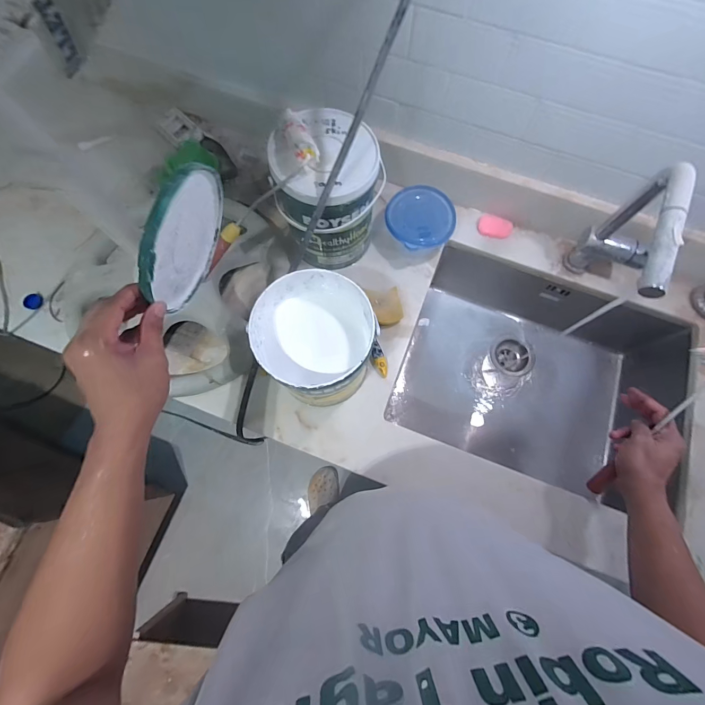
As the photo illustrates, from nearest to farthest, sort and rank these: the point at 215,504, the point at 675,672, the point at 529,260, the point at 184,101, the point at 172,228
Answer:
1. the point at 675,672
2. the point at 172,228
3. the point at 529,260
4. the point at 184,101
5. the point at 215,504

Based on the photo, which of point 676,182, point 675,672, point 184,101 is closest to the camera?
point 675,672

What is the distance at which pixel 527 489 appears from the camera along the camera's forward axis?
1.965 feet

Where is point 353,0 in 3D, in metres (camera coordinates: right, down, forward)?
(0.002, -0.530, 0.518)

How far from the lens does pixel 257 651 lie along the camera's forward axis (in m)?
0.270

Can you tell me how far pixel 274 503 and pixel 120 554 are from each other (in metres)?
1.105

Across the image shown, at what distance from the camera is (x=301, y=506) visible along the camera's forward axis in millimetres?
1347

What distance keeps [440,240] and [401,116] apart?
240 millimetres

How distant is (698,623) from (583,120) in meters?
0.678

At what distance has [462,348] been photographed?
896 millimetres

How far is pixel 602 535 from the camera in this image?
1.947ft

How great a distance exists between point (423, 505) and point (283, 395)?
1.049ft

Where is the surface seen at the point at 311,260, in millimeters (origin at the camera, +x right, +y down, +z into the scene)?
(-81, -183, 705)

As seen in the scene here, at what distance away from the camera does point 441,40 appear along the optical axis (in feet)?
1.702

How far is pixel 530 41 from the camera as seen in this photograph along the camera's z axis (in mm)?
479

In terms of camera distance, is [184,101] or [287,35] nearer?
[287,35]

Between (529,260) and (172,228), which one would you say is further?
(529,260)

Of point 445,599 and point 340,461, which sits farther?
point 340,461

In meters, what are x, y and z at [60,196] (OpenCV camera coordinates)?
(-0.602, -0.324, 0.742)

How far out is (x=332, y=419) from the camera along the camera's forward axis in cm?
64.2

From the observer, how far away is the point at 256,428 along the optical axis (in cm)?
65.0

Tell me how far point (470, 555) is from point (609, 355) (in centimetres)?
79.6

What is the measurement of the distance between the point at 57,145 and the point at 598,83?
100.6 centimetres
